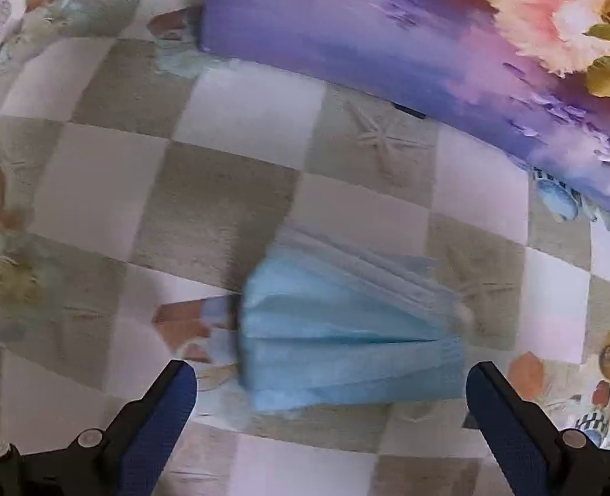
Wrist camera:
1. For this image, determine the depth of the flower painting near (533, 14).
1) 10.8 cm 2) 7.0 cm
1) 10.8 cm
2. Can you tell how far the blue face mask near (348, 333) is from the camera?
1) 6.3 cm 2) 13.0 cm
2) 13.0 cm
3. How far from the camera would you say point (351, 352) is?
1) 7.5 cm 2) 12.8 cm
2) 12.8 cm
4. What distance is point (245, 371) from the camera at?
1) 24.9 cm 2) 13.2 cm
2) 13.2 cm
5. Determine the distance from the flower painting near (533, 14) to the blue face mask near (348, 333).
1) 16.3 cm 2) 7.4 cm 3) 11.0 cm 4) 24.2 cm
1) 16.3 cm
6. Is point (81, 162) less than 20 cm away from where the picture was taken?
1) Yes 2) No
1) Yes
